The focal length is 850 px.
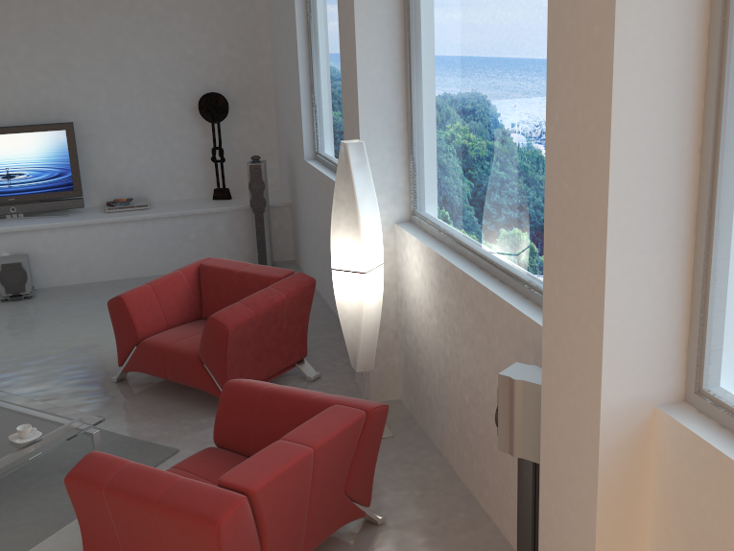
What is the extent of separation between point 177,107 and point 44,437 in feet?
16.4

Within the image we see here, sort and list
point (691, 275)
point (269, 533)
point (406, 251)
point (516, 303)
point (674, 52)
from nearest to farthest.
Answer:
point (674, 52) → point (691, 275) → point (269, 533) → point (516, 303) → point (406, 251)

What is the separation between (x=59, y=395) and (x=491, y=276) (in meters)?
3.40

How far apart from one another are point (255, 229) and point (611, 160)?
20.9 ft

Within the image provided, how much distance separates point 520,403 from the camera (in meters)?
3.21

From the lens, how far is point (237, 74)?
29.5 feet

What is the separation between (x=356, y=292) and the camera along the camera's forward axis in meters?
4.87

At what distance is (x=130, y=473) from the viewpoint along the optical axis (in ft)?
11.4

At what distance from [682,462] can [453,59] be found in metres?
2.50

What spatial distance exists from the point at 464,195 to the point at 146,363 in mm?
2611

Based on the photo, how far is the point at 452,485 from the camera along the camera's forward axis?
4.60 metres

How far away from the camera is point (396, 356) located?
558cm

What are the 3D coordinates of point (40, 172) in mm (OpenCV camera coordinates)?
(-3271, -1035, 8506)

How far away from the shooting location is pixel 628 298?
8.51 feet

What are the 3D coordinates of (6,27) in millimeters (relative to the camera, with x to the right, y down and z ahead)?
(-3533, -2429, 8284)

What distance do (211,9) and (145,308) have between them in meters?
4.12

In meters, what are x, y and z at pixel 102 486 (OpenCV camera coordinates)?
(-1.08, 0.86, 3.47)

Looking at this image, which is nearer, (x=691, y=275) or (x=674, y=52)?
(x=674, y=52)

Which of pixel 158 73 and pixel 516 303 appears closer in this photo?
pixel 516 303

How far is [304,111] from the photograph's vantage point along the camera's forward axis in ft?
25.6

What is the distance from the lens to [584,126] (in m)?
2.56

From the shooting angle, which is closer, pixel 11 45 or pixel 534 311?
pixel 534 311

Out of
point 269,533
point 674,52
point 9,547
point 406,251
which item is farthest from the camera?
point 406,251
